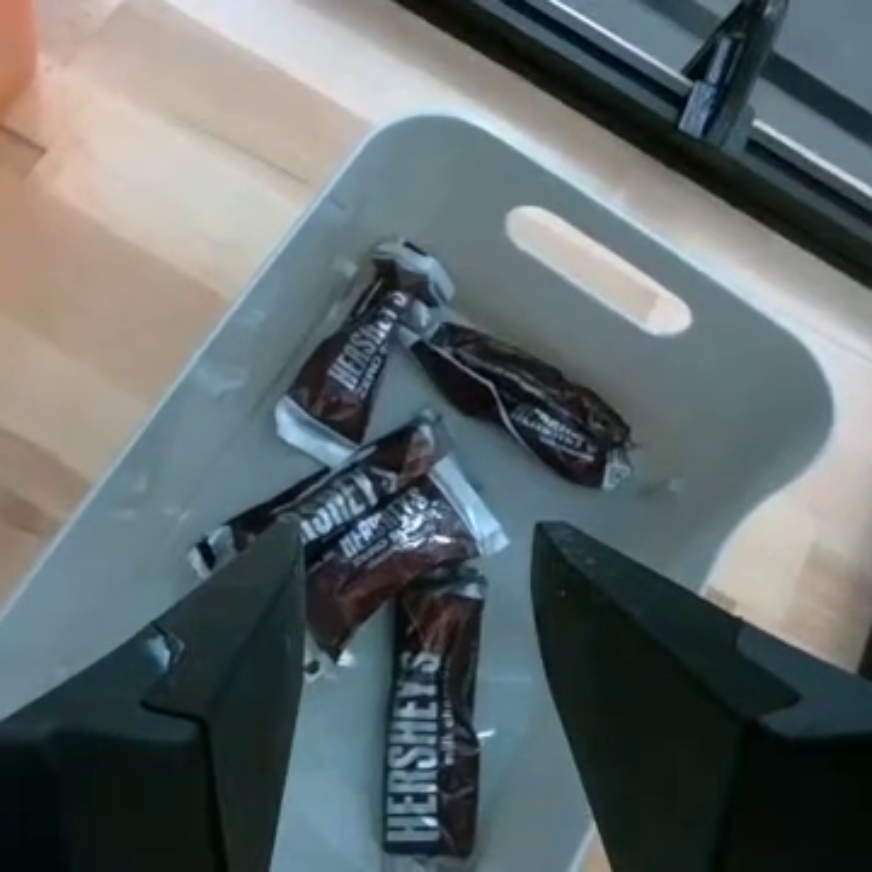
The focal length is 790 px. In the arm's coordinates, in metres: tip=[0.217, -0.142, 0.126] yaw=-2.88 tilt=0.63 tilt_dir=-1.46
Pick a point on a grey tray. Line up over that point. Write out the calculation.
Grey tray: at (732, 437)
Where the gripper would land: (354, 606)
Gap right in the image ≈ 0.104 m
Gap up in the image ≈ 0.047 m
Image right, in the arm's axes = (cos(yaw), sin(yaw)) = (cos(-2.88), sin(-2.88)) = (-0.966, -0.259)
Image up, in the arm's axes = (-sin(yaw), cos(yaw)) = (0.259, -0.966)
Move = gap right × image right + gap up × image up = 0.104 × (-0.966, -0.259) + 0.047 × (0.259, -0.966) = (-0.088, -0.072) m
New position = tip + move = (0.217, -0.142) + (-0.088, -0.072) = (0.129, -0.214) m
Distance to move = √((-0.088)² + (-0.072)²) = 0.114 m
Lined up before moving (within 0.02 m)? 0.114 ≥ 0.02, so no
